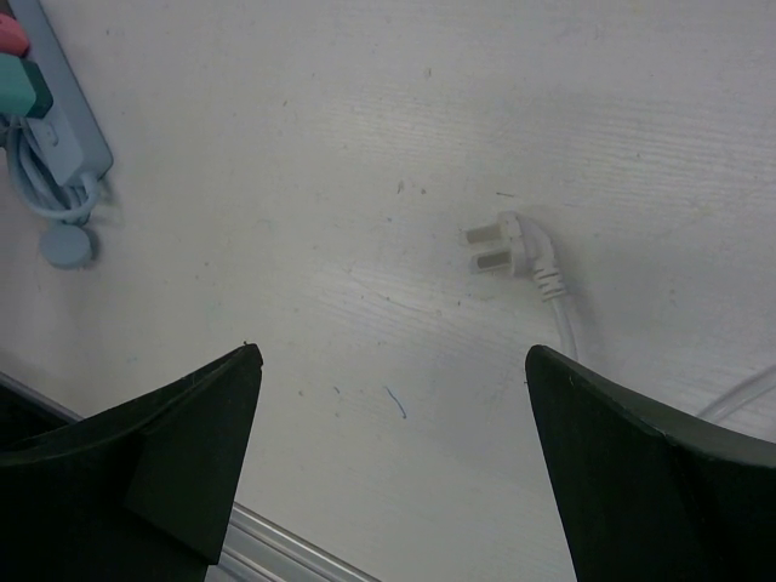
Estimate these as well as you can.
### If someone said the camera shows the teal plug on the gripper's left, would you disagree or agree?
agree

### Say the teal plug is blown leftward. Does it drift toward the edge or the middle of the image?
the edge

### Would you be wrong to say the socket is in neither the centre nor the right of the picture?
no

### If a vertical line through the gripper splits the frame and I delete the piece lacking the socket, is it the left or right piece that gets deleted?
right

